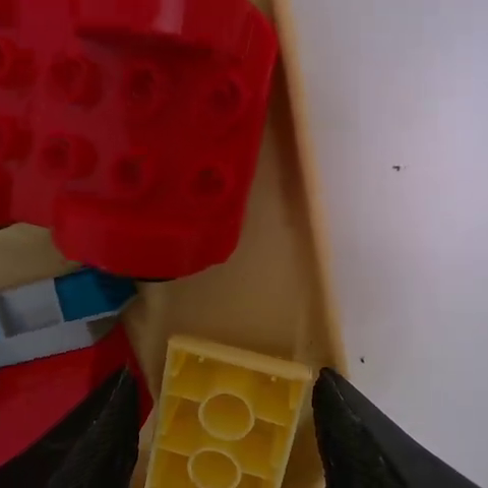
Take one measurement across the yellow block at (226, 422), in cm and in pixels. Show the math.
True size ≈ 3.3 cm
Edge pixels: (159, 411), (294, 433)
Apparent size = √((294 - 159)² + (433 - 411)²) = 137 px
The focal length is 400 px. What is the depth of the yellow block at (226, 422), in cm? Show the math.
Depth = focal length × true size / apparent size = 400 × 3.3 / 137 = 9.6 cm
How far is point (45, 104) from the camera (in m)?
0.083
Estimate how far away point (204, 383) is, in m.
0.098
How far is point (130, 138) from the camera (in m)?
0.079
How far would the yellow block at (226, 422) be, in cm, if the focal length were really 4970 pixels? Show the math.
Depth = focal length × true size / apparent size = 4970 × 3.3 / 137 = 119.7 cm
